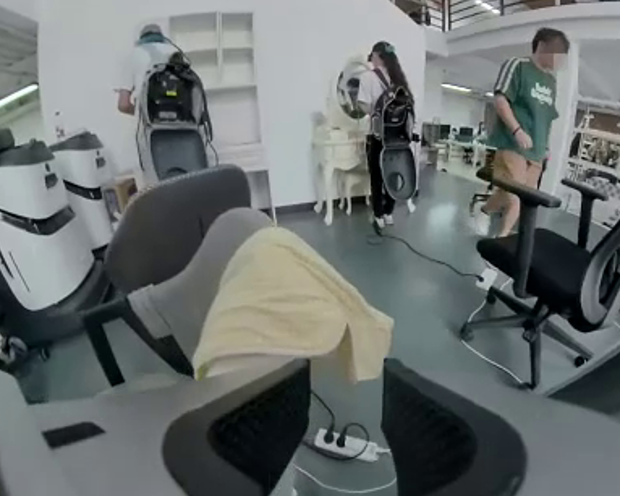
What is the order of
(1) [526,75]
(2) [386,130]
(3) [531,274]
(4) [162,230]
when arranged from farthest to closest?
(2) [386,130] → (1) [526,75] → (3) [531,274] → (4) [162,230]

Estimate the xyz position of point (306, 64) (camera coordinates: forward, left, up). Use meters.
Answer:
(1.886, 0.075, 1.645)

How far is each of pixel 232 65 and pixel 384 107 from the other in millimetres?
1281

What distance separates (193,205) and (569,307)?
1.100 meters

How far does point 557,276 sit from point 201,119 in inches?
68.61

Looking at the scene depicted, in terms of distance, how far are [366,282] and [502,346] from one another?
2.705 ft

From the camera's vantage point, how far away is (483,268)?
57.11 inches

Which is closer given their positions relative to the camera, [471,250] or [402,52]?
[471,250]

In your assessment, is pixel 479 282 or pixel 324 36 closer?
pixel 479 282

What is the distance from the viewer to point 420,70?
2173 mm

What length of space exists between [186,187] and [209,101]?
1773 mm

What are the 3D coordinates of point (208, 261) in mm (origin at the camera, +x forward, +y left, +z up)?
(396, 168, -23)

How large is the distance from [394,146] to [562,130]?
2.462 metres

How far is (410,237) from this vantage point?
6.320 ft

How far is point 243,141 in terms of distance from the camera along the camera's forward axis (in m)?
2.021

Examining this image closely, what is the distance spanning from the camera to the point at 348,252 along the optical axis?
1789mm

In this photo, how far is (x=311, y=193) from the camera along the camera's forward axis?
255.2 centimetres

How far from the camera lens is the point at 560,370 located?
2.333 feet

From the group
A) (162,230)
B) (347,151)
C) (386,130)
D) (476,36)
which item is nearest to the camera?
(162,230)

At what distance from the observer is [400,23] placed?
73.46 inches

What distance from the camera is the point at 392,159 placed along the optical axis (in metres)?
1.731

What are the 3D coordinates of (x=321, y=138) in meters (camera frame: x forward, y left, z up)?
(2.134, -0.087, 1.008)

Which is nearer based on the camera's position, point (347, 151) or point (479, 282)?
point (479, 282)
